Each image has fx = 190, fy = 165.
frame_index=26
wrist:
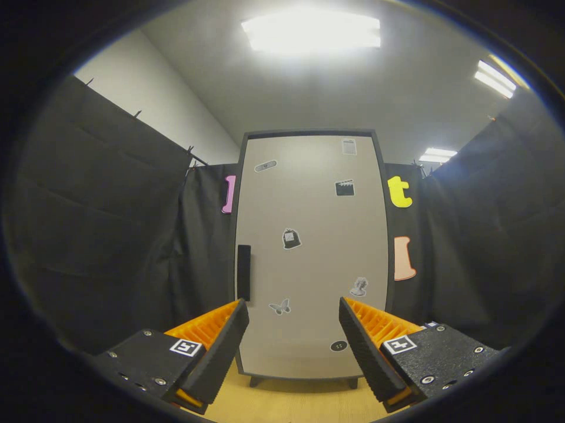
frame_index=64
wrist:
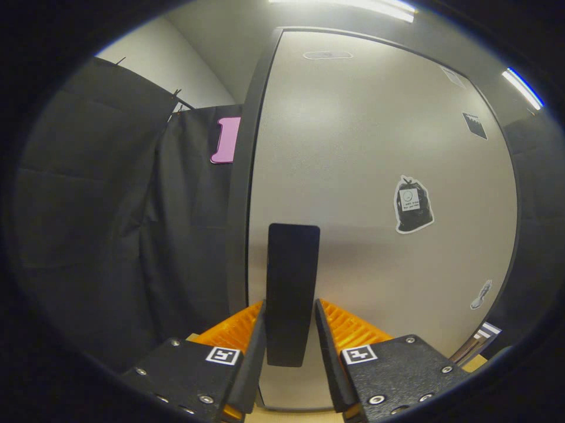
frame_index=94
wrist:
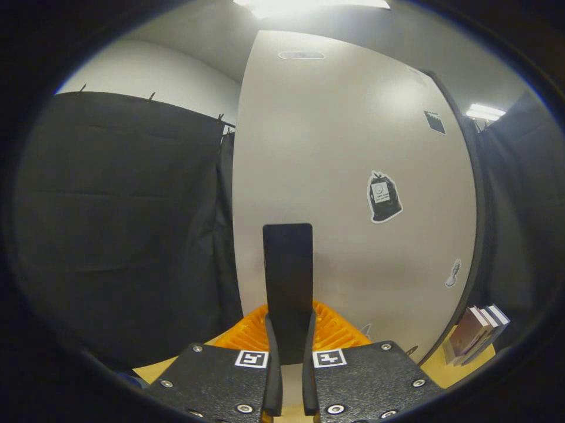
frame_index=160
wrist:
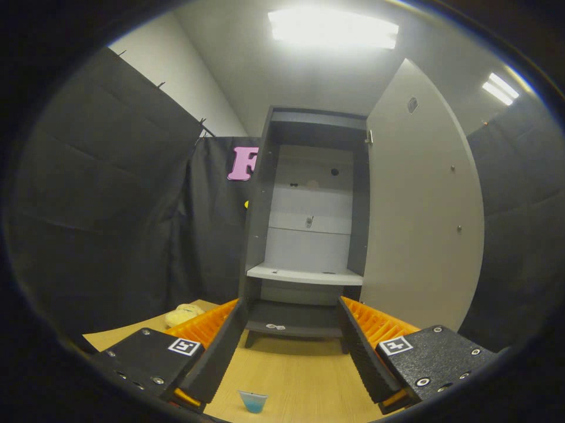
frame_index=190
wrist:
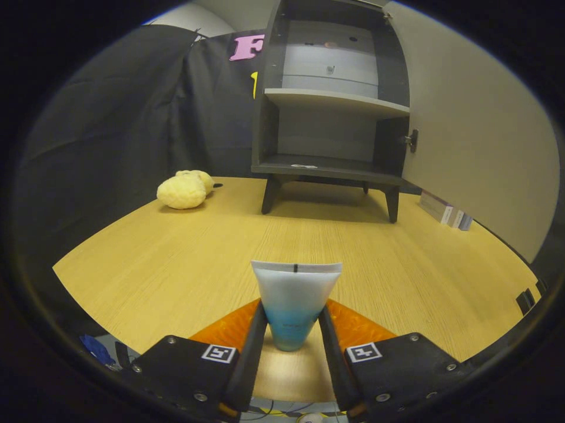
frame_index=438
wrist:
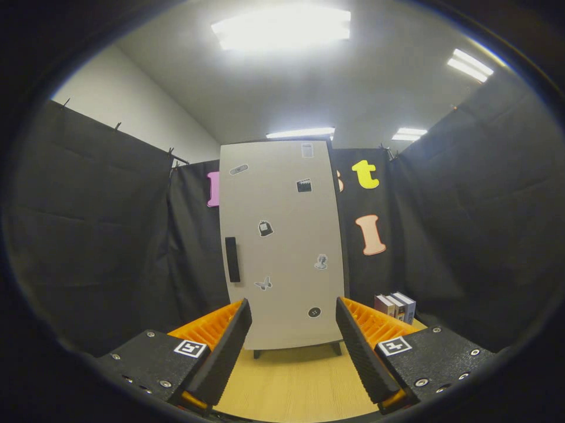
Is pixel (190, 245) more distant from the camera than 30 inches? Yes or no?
yes

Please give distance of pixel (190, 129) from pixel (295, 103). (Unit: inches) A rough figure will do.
52 inches

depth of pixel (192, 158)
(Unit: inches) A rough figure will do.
76 inches

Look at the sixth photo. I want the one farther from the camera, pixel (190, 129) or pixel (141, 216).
pixel (190, 129)

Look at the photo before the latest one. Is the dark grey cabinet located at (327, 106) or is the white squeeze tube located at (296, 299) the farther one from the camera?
the dark grey cabinet

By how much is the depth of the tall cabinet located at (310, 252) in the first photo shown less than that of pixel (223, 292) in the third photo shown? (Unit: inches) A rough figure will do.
23 inches

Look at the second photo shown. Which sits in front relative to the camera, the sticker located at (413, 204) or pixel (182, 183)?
the sticker located at (413, 204)

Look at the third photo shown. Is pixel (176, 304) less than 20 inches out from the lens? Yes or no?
no

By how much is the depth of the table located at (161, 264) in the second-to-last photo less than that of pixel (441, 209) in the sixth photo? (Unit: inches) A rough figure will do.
21 inches

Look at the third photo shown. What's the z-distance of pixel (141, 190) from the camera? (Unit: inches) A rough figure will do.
29 inches

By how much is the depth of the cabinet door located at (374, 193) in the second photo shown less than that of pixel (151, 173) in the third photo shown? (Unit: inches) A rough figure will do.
26 inches

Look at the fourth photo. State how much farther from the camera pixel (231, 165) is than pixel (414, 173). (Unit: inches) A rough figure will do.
39 inches

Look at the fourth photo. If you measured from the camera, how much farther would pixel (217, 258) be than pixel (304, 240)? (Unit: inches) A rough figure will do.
10 inches

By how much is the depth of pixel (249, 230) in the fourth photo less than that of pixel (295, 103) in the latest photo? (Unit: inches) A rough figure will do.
57 inches

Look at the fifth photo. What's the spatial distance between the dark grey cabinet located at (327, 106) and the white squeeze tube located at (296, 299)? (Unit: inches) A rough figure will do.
20 inches

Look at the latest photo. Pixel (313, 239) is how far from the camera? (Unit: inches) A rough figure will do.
20 inches

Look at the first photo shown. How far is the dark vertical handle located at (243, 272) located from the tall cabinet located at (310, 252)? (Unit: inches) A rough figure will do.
6 inches

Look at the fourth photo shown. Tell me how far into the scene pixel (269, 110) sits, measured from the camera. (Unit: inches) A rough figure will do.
24 inches

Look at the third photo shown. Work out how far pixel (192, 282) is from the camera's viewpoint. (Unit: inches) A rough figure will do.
34 inches

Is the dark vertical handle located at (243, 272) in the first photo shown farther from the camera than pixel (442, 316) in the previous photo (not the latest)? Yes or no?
yes

